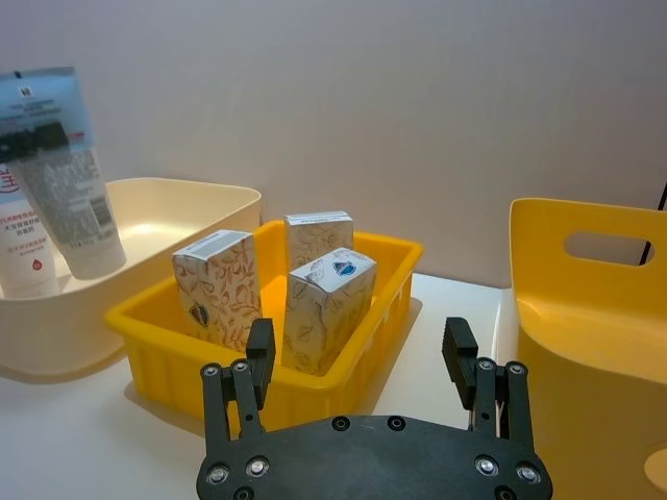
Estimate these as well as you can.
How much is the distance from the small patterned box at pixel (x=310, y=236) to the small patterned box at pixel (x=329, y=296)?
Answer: 5.0 inches.
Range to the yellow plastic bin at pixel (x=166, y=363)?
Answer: 10.8 inches.
